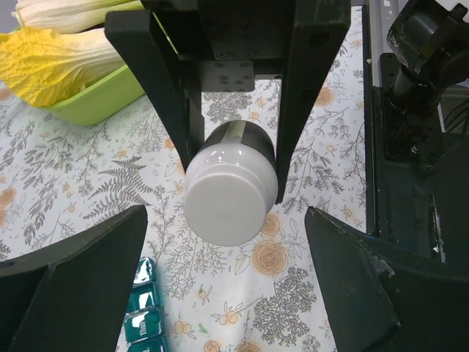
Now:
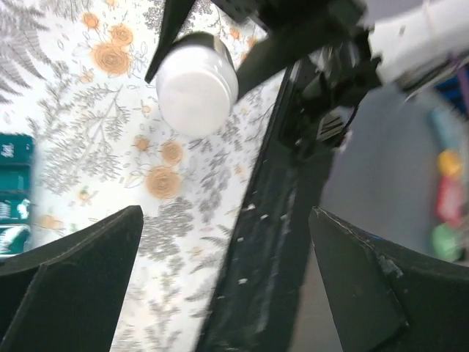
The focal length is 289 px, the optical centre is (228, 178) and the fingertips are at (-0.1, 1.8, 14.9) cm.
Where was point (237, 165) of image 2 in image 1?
[345, 208]
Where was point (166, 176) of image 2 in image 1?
[270, 249]
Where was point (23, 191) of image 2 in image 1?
[154, 306]
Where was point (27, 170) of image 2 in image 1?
[152, 286]
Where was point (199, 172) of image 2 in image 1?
[304, 233]
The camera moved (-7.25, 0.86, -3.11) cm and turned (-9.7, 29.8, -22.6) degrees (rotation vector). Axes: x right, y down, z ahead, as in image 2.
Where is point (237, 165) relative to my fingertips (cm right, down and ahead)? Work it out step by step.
Same point in image 1: (345, 208)
Lens distortion: small
With the camera's turn undone = (345, 208) rotated by (9.7, -29.8, 22.6) degrees = (182, 170)
Shift in x = 182 - 237 = -55 px
Pixels from centre = 182 - 228 = -46 px
Depth = (focal length * move right - pixels from centre * move ahead) / shift = (289 * (-7.25) - (-46) * (-3.11)) / (-55) = (-2095.25 - 143.06) / (-55) = -2238.31 / (-55) = 40.7 cm
Right of the camera = (x - centre x) * depth / focal length = (237 - 228) * 40.7 / 289 = 1.3 cm
Down from the camera = (y - centre y) * depth / focal length = (165 - 178) * 40.7 / 289 = -1.8 cm
Offset = (right, down, depth) - fingertips = (1.3, -1.8, 40.7) - (-0.1, 1.8, 14.9) = (1.4, -3.6, 25.8) cm
If I closed now, would that point be between the fingertips? no
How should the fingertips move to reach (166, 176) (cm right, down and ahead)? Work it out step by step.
Same point in image 1: (270, 249)
Lens distortion: small
With the camera's turn undone = (270, 249) rotated by (9.7, -29.8, 22.6) degrees = (95, 183)
Shift in x = 95 - 166 = -71 px
Pixels from centre = 95 - 228 = -133 px
Depth = (focal length * move right - pixels from centre * move ahead) / shift = (289 * (-7.25) - (-133) * (-3.11)) / (-71) = (-2095.25 - 413.63) / (-71) = -2508.88 / (-71) = 35.3 cm
Right of the camera = (x - centre x) * depth / focal length = (166 - 228) * 35.3 / 289 = -7.6 cm
Down from the camera = (y - centre y) * depth / focal length = (176 - 178) * 35.3 / 289 = -0.2 cm
Offset = (right, down, depth) - fingertips = (-7.6, -0.2, 35.3) - (-0.1, 1.8, 14.9) = (-7.5, -2.0, 20.4) cm
If I closed now, would that point be between the fingertips? no
